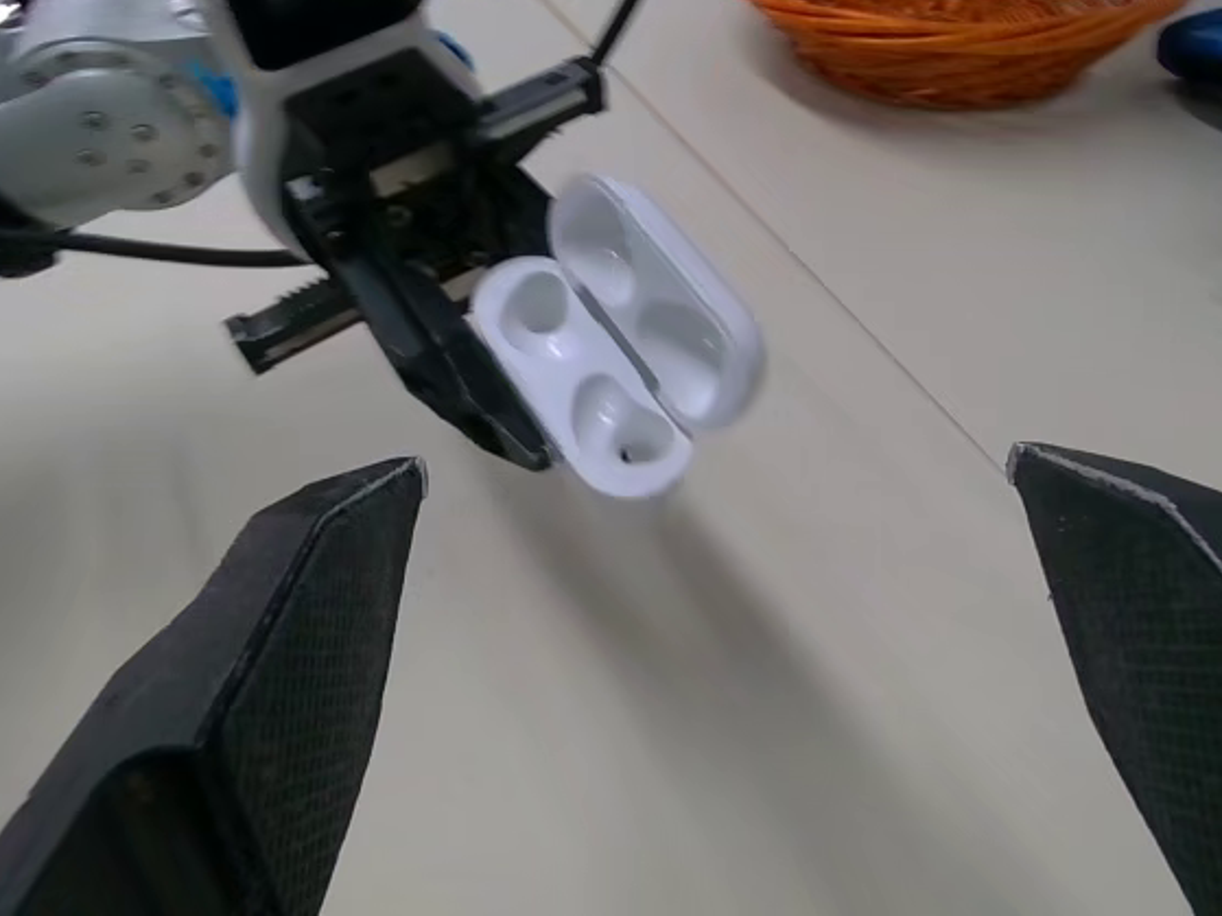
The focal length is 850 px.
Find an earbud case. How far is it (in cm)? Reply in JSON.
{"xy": [621, 337], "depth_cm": 17.2}
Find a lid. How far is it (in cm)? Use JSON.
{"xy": [689, 335], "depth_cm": 16.2}
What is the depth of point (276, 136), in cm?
20.5
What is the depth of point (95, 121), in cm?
24.3
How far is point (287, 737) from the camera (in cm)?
6.5
